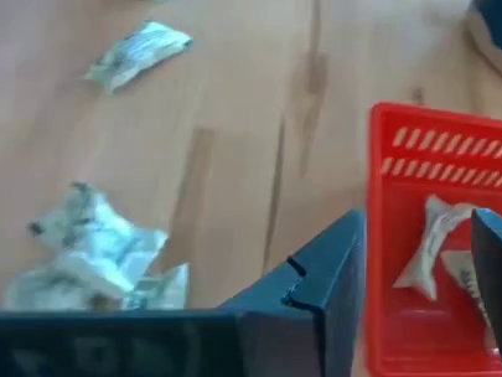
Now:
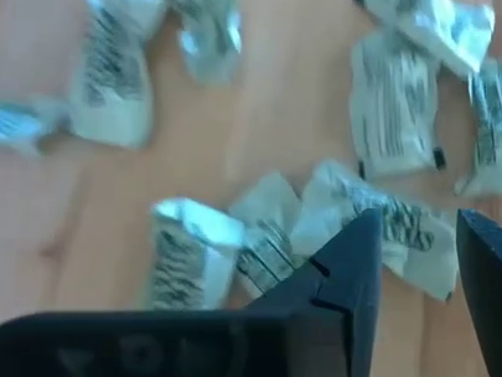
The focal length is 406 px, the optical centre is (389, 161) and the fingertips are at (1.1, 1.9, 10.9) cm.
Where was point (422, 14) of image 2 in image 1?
[79, 252]
